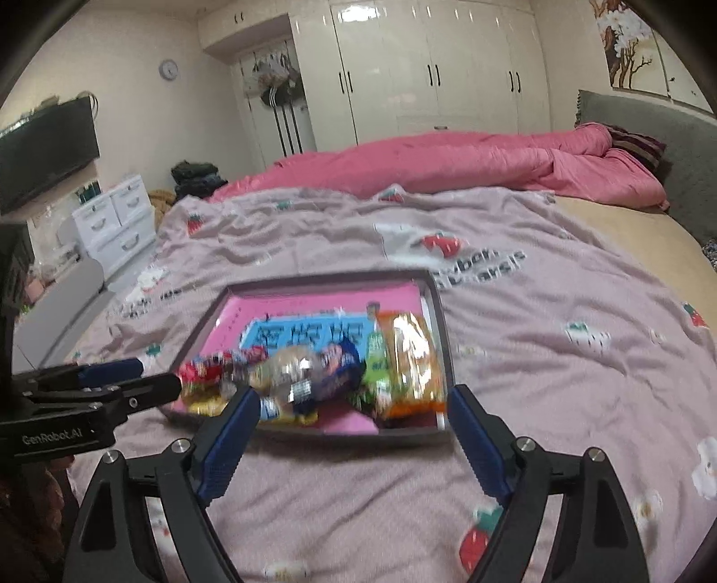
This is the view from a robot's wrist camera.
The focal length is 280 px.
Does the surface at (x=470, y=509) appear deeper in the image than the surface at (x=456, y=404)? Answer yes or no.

yes

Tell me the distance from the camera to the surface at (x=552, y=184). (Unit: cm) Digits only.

64.3

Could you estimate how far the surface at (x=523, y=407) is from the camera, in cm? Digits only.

19.4

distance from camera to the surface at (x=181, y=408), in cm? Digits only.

23.9

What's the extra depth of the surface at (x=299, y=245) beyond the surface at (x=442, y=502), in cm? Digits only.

32.1

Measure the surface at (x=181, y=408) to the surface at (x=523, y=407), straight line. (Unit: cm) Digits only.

33.2

